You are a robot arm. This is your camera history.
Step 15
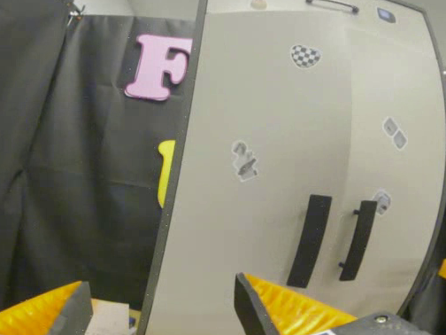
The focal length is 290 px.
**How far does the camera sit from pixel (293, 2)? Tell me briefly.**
The camera is 50.0 centimeters from pixel (293, 2).

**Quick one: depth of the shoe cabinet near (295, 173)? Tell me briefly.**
Roughly 43.8 centimeters from the viewpoint.

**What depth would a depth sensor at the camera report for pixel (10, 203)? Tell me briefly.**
About 83.0 centimeters.

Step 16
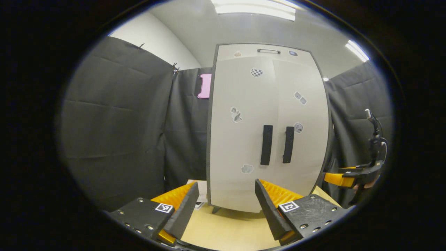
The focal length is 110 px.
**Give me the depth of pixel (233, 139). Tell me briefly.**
42.1 centimeters or so.

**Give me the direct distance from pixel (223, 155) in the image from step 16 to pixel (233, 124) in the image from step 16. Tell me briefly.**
I'd say 14.6 centimeters.

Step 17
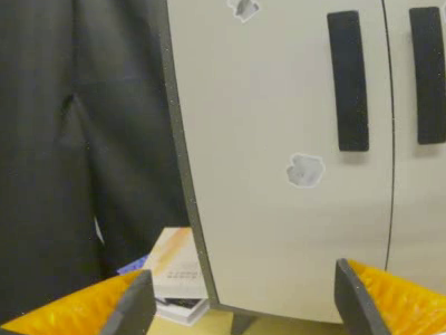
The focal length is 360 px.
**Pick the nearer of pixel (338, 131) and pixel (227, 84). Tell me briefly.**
Pixel (338, 131) is the nearer one.

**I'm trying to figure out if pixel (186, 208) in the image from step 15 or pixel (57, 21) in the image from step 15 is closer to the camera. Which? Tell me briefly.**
Pixel (186, 208) in the image from step 15 is closer to the camera.

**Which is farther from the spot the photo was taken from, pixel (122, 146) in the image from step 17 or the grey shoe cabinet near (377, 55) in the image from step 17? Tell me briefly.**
Pixel (122, 146) in the image from step 17 is more distant.

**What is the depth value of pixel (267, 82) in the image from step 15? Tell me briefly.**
Roughly 46.0 centimeters from the viewpoint.

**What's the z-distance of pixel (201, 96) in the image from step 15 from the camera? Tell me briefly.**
Roughly 47.2 centimeters from the viewpoint.

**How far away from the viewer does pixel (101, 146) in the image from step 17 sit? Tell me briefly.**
The camera is 113.9 centimeters from pixel (101, 146) in the image from step 17.

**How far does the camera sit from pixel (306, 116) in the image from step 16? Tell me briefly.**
Around 32.9 centimeters.

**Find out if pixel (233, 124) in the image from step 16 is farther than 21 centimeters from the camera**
Yes.

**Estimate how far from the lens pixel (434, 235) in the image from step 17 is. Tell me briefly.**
The depth is 35.3 centimeters.

